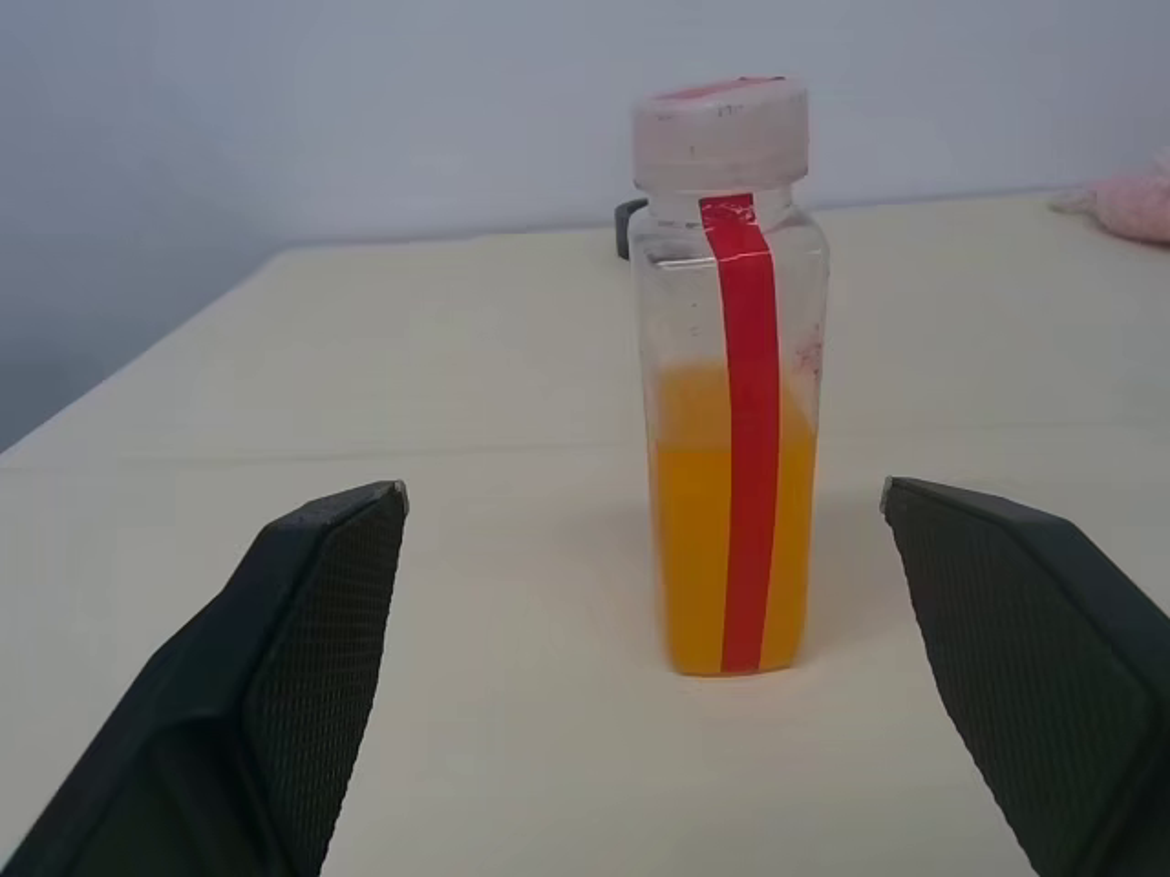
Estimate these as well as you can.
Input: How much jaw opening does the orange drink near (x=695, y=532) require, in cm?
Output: 4.2 cm
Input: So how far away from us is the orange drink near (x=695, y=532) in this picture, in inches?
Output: 7.3 in
